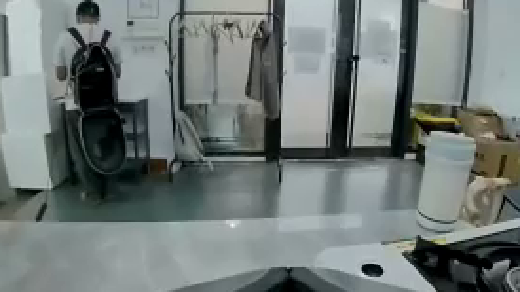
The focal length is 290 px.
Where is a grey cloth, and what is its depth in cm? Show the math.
Pixel: (262, 86)
Endpoints: (258, 27), (263, 112)
Size in pixels = sqrt((263 - 258)^2 + (112 - 27)^2) = 85 px
Real size ≈ 76.6 cm
Distance from the camera = focal length * real size / size in pixels = 290 * 76.6 / 85 = 261.3 cm
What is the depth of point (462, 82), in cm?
327.0
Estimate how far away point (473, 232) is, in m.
0.329
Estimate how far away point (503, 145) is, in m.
2.443
